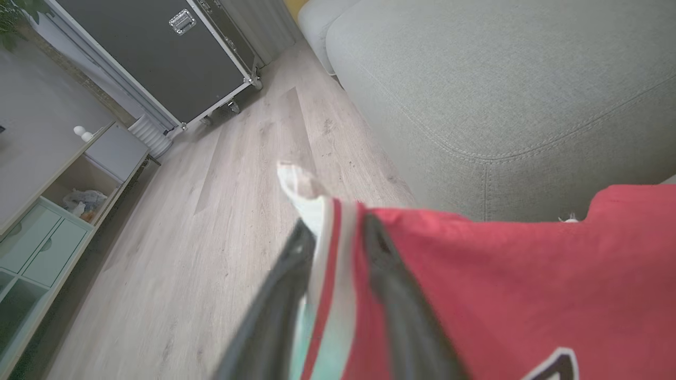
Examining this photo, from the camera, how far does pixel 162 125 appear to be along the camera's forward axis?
2644 mm

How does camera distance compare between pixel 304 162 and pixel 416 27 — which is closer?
pixel 416 27

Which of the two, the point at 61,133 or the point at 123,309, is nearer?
the point at 123,309

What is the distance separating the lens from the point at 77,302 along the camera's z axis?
53.89 inches

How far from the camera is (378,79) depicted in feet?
1.798

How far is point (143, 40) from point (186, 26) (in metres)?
0.304

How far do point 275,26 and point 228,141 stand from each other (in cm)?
167.1

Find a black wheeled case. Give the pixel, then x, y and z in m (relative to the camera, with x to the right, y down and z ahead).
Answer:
(159, 52), at (-1.234, -1.031, 1.719)

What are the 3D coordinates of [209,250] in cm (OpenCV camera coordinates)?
(-52.9, 20.1, 105.7)

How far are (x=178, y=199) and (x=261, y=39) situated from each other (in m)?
2.072

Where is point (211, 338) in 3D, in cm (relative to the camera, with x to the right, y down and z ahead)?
(-38.5, 41.4, 76.9)

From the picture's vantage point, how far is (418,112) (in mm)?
405

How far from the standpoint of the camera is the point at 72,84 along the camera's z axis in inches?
84.77

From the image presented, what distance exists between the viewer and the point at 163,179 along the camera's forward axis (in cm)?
196.5

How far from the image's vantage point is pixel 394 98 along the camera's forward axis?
47.1 cm

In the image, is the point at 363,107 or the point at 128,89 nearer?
the point at 363,107

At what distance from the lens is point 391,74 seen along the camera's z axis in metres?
0.511

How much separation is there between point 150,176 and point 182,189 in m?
0.878
